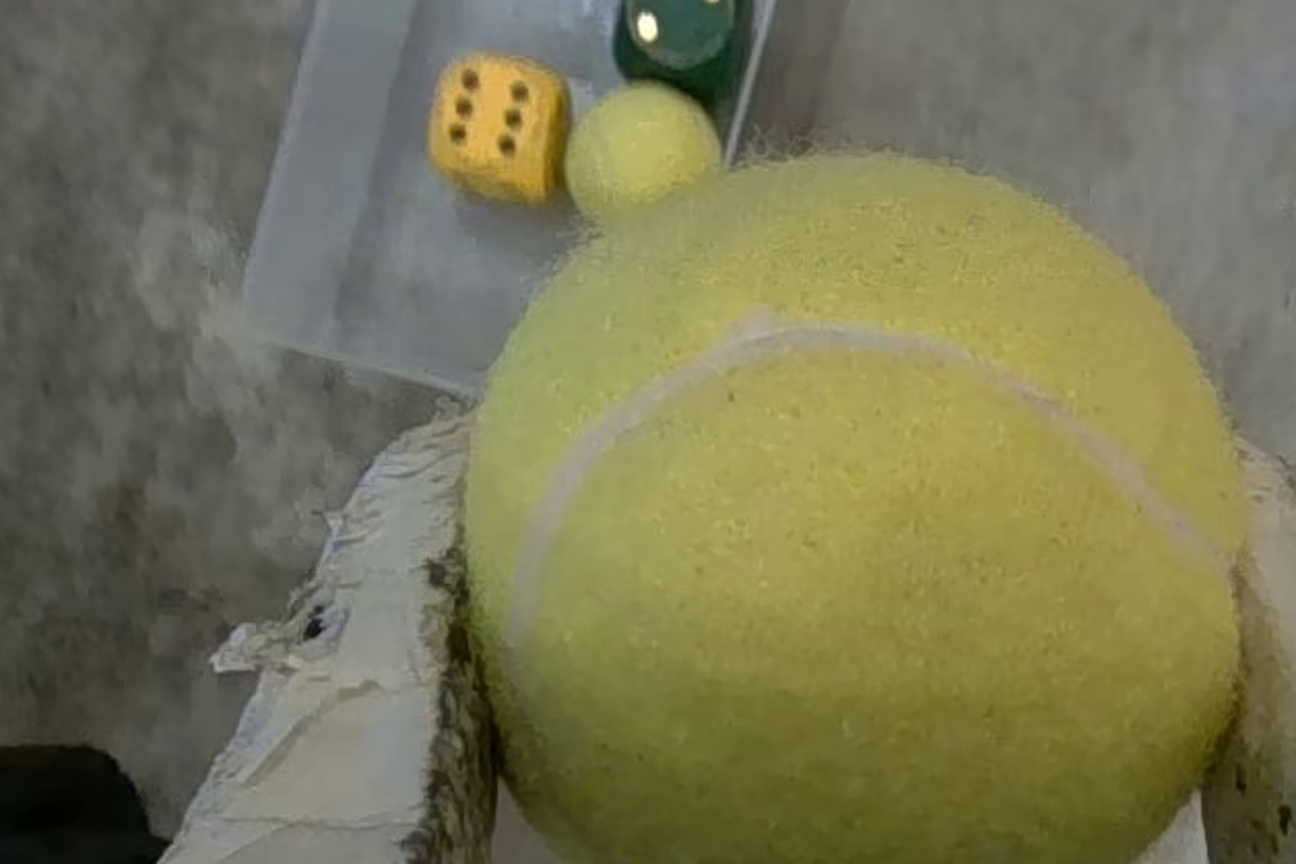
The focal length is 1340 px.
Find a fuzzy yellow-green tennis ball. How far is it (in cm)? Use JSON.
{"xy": [640, 149], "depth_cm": 53.7}
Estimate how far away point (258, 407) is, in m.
0.61
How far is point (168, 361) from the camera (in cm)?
61.6
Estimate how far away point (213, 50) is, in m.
0.61
